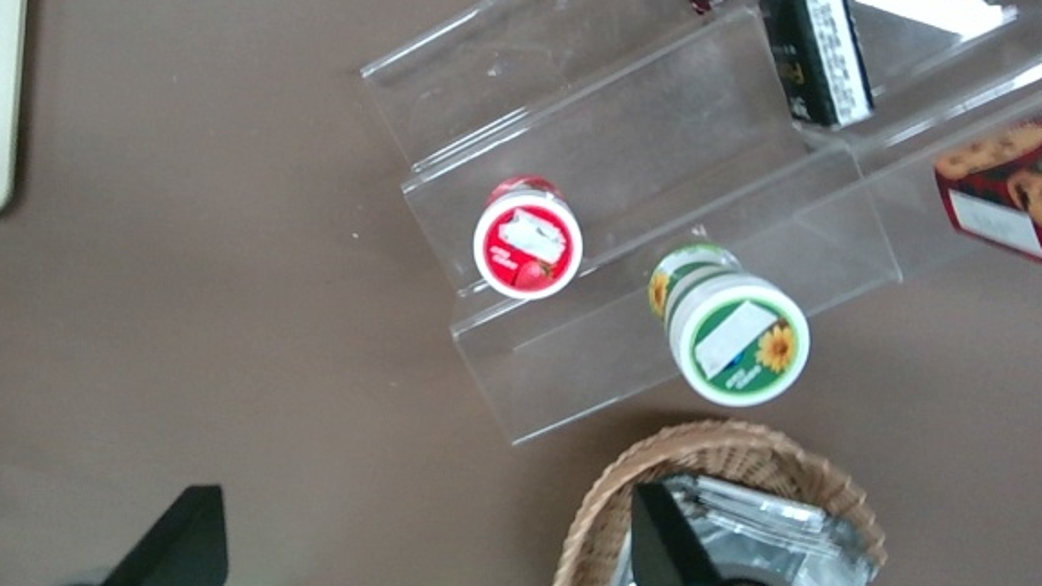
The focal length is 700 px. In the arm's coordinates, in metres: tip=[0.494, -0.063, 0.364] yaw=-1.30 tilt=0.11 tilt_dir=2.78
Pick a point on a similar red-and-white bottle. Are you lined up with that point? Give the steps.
Similar red-and-white bottle: at (525, 241)
Where the gripper would land: (484, 267)
Gap right in the picture ≈ 0.021 m
Gap up in the picture ≈ 0.013 m
Picture right, in the arm's axes = (cos(yaw), sin(yaw)) = (cos(-1.30), sin(-1.30)) = (0.267, -0.964)
Picture up, in the arm's axes = (-sin(yaw), cos(yaw)) = (0.964, 0.267)
Move = gap right × picture right + gap up × picture up = 0.021 × (0.267, -0.964) + 0.013 × (0.964, 0.267) = (0.018, -0.017) m
Goal = tip + move = (0.494, -0.063) + (0.018, -0.017) = (0.512, -0.080) m
Distance to move = √(0.018² + (-0.017)²) = 0.025 m
Lined up (within 0.02 m)? 0.025 ≥ 0.02, so no
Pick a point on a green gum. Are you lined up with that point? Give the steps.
Green gum: at (737, 337)
Where the gripper would land: (484, 267)
Gap right in the picture ≈ 0.109 m
Gap up in the picture ≈ -0.017 m
Picture right, in the arm's axes = (cos(yaw), sin(yaw)) = (cos(-1.30), sin(-1.30)) = (0.267, -0.964)
Picture up, in the arm's axes = (-sin(yaw), cos(yaw)) = (0.964, 0.267)
Move = gap right × picture right + gap up × picture up = 0.109 × (0.267, -0.964) + (-0.017) × (0.964, 0.267) = (0.013, -0.110) m
Goal = tip + move = (0.494, -0.063) + (0.013, -0.110) = (0.507, -0.173) m
Distance to move = √(0.013² + (-0.110)²) = 0.111 m
Lined up (within 0.02 m)? 0.111 ≥ 0.02, so no
